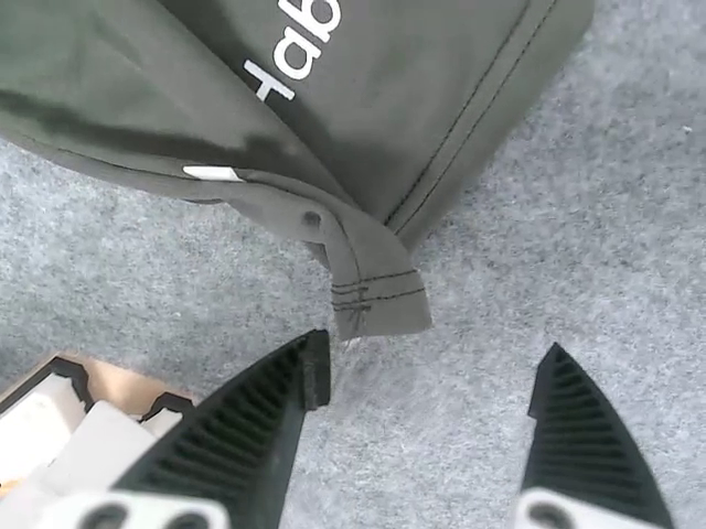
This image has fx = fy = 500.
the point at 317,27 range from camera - 7 in
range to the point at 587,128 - 7 in
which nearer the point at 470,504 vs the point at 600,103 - the point at 600,103
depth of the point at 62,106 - 7 in
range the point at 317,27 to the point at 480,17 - 2 in
